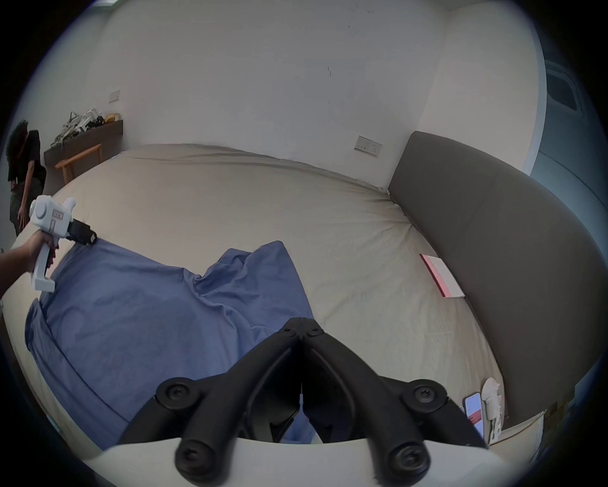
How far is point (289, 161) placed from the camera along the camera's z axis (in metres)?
1.069

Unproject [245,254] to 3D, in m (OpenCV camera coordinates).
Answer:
(-0.123, 0.021, 0.365)

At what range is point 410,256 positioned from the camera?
588mm

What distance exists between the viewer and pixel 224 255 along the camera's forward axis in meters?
0.348

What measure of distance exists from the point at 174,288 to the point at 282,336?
303 millimetres

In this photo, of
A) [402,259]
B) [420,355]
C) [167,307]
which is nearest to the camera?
[167,307]

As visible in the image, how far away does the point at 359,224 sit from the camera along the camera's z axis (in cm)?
65.3

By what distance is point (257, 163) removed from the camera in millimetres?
906

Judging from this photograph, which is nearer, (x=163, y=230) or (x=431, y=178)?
(x=163, y=230)

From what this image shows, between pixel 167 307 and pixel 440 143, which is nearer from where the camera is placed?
pixel 167 307

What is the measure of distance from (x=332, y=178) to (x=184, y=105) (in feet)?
3.810

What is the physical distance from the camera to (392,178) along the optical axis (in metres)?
1.120

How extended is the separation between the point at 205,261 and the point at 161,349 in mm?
203

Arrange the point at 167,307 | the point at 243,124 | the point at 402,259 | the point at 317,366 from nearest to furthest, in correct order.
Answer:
the point at 317,366, the point at 167,307, the point at 402,259, the point at 243,124

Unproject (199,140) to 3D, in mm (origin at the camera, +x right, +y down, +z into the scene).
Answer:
(-726, -717, 983)

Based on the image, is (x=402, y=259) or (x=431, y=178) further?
(x=431, y=178)

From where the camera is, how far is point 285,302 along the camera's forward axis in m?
0.321

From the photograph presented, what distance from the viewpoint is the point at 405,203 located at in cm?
95.6

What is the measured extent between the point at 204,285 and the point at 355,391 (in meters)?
0.325

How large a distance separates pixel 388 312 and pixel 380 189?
104.3cm

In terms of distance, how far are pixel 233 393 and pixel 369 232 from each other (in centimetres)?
65.1

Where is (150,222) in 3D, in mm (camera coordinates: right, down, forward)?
(-426, -60, 377)

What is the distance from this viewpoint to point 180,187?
1.794ft
